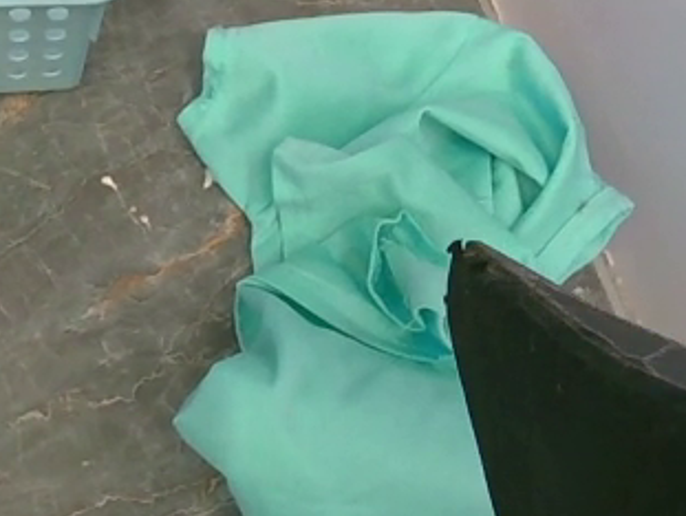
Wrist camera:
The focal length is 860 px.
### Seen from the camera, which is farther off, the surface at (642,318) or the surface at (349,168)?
the surface at (642,318)

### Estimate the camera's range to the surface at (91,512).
approximately 13.1 inches

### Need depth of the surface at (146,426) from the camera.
approximately 13.8 inches

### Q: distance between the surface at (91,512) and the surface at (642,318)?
approximately 11.9 inches

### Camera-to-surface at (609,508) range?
approximately 3.9 inches

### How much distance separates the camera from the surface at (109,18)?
approximately 16.2 inches

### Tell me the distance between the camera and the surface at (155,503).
approximately 13.4 inches

